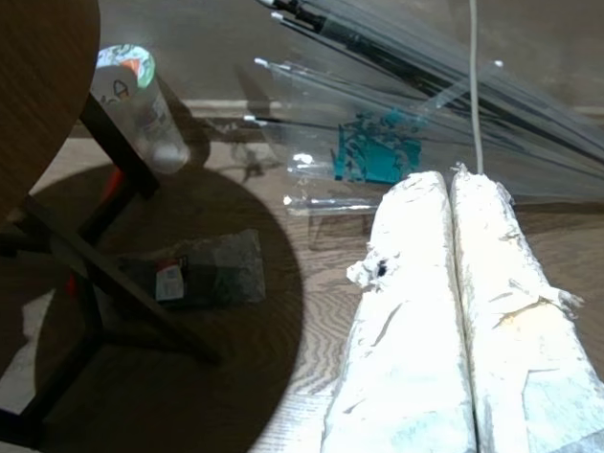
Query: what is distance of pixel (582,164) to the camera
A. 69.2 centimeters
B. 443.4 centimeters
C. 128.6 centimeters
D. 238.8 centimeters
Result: A
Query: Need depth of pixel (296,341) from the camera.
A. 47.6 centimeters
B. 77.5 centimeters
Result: B
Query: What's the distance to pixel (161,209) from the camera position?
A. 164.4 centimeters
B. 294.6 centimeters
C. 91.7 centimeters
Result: C
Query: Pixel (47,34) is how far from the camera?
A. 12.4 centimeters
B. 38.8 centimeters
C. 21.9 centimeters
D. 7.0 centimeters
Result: B
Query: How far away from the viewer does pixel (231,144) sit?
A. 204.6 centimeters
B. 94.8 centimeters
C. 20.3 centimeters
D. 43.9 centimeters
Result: B
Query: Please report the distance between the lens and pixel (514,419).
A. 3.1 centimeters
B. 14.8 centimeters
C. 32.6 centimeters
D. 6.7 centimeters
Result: D
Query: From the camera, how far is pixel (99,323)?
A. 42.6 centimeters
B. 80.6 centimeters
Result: B
